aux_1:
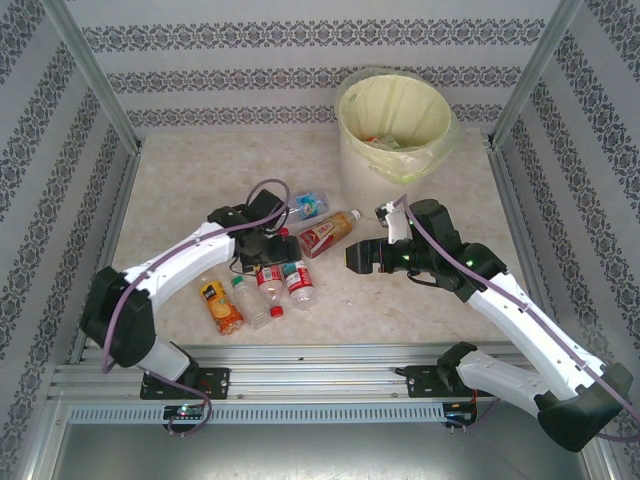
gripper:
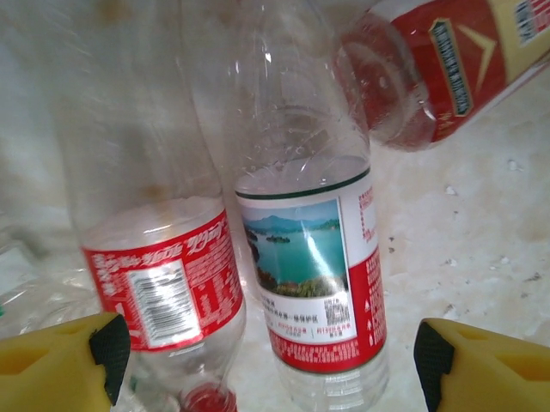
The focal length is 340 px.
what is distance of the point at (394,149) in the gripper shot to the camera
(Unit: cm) 20.3 cm from the camera.
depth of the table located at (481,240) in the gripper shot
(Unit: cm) Roughly 24.0 cm.
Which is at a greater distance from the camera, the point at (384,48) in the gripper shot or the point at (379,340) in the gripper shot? My answer is the point at (379,340) in the gripper shot.
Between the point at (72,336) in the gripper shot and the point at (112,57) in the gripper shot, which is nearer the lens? That's the point at (72,336) in the gripper shot.
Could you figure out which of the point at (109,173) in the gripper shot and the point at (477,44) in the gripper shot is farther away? It's the point at (109,173) in the gripper shot.
